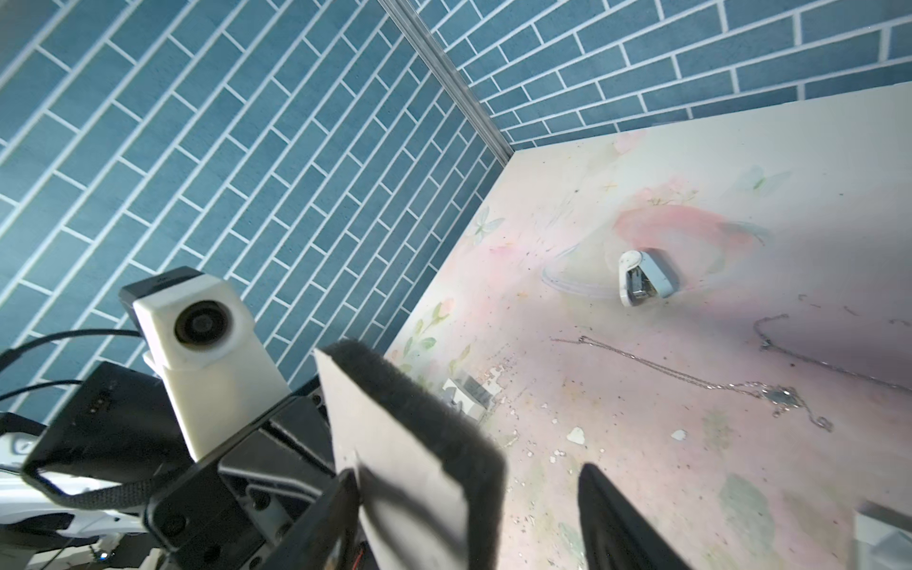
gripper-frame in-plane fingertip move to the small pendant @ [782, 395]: 0.267 meters right, then 0.102 meters down
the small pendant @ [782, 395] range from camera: 0.268 meters
